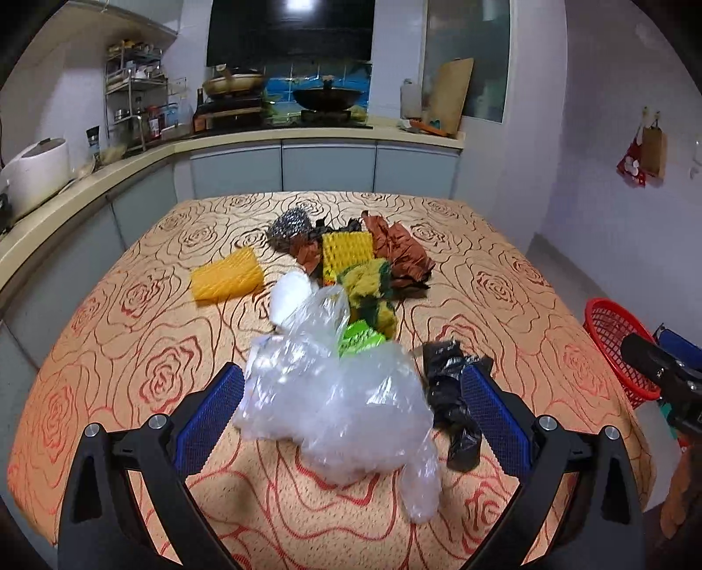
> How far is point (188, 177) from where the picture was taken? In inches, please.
33.2 inches
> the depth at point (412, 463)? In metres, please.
0.113 metres
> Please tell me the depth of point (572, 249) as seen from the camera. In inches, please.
65.1 inches
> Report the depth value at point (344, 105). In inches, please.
39.7 inches
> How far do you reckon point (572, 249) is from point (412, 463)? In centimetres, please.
240.8 centimetres
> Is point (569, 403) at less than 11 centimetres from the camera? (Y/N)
N
